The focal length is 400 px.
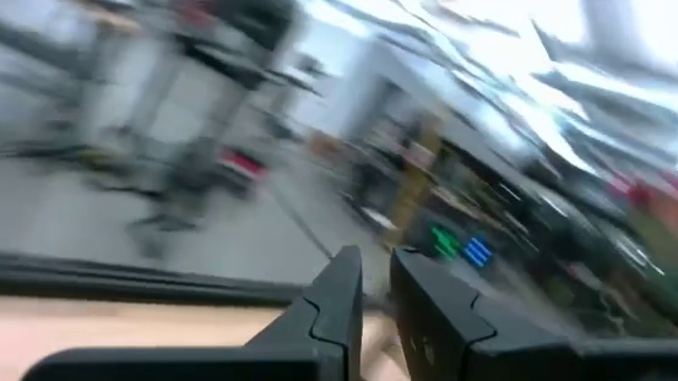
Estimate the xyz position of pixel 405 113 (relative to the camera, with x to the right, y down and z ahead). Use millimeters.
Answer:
(717, -838, 4313)

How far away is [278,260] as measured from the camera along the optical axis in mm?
2520

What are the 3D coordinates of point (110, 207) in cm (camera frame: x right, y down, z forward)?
(-112.8, 8.5, 194.3)

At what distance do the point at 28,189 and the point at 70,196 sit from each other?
165mm

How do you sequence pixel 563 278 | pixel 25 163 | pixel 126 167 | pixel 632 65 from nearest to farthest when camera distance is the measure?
pixel 25 163 → pixel 126 167 → pixel 632 65 → pixel 563 278

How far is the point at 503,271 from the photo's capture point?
4346 millimetres

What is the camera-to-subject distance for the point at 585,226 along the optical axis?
3.922 meters

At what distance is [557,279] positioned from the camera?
13.278 feet

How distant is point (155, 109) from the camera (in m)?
2.612

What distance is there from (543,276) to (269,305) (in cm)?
432.0

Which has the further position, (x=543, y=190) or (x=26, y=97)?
(x=543, y=190)

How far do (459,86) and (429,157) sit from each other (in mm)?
837

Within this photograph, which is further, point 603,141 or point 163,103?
point 603,141

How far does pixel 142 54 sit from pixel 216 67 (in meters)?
0.495

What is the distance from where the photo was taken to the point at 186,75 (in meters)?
2.622

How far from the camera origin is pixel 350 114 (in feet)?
13.729

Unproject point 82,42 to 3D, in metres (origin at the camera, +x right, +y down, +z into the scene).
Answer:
(-1.365, -0.790, 2.077)

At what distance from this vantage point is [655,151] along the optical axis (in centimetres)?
357.8

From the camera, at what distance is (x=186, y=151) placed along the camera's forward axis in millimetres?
2111

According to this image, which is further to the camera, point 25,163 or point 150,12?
point 150,12

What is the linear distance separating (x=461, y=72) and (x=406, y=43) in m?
0.668

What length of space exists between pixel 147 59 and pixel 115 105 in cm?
37.1

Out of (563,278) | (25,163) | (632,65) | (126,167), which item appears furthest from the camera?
(563,278)
